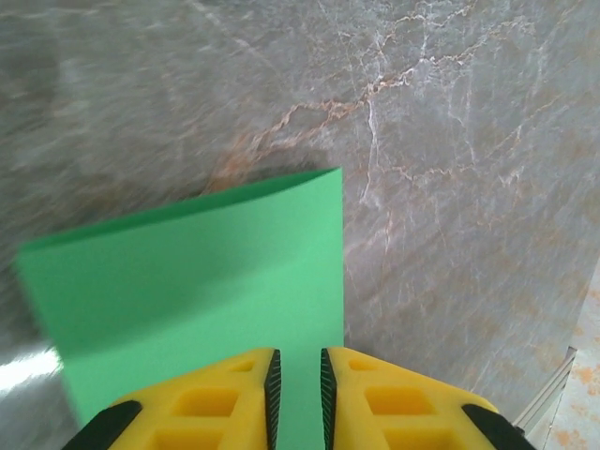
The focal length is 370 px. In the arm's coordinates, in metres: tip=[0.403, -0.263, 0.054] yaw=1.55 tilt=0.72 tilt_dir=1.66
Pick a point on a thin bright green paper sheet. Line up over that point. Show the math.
Thin bright green paper sheet: pixel (146, 297)
Where the gripper would land: (232, 307)
Error right in the image ≈ -0.024 m
Error up in the image ≈ 0.013 m
Image right, in the arm's axes = (cos(yaw), sin(yaw)) = (cos(1.55), sin(1.55)) = (0.021, 1.000)
Image up, in the arm's axes = (-sin(yaw), cos(yaw)) = (-1.000, 0.021)
Move = error right × image right + error up × image up = -0.024 × (0.021, 1.000) + 0.013 × (-1.000, 0.021) = (-0.014, -0.024) m
New position = tip + move = (0.403, -0.263) + (-0.014, -0.024) = (0.389, -0.287) m
Length of the move = √((-0.014)² + (-0.024)²) = 0.028 m
Lined up to begin with (within 0.02 m)? 0.028 ≥ 0.02, so no
